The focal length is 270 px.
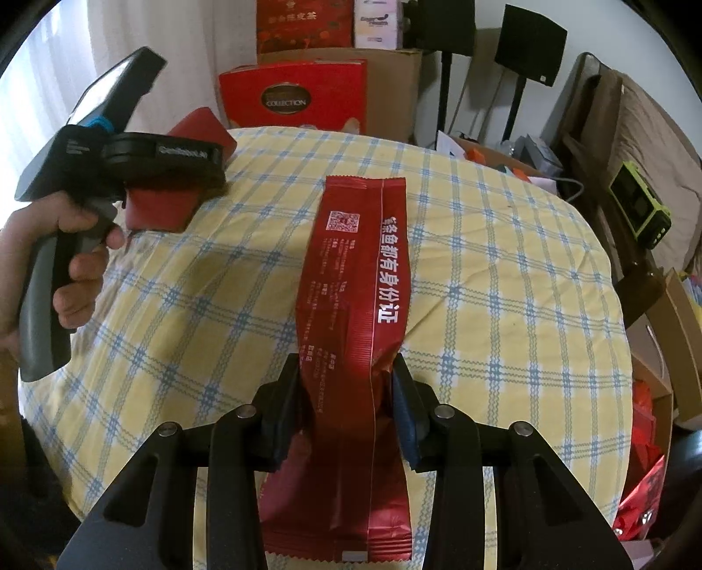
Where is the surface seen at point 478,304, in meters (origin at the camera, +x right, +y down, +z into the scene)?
(0.082, 0.008, 0.150)

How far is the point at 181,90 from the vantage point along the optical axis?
1.028 ft

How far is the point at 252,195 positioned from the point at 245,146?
4.40 inches

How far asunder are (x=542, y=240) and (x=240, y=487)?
25.5 centimetres

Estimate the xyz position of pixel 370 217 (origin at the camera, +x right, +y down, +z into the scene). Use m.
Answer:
(0.018, -0.049, 0.175)

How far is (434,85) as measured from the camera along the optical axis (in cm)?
67.7

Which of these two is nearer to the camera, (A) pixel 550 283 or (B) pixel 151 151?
(B) pixel 151 151

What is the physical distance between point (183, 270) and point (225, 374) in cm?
8.6

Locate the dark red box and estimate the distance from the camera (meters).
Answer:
[162, 206], 0.167 meters

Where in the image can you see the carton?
(294, 97)

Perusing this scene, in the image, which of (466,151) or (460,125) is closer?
(466,151)

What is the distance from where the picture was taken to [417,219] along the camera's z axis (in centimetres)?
19.2

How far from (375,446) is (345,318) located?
6.3cm

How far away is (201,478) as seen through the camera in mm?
89

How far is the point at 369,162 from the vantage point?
239 mm

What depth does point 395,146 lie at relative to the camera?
0.859 feet

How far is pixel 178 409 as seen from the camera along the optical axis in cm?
11.2

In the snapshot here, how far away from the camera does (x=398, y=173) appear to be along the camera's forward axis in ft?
0.750

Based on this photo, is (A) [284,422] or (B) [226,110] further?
(B) [226,110]
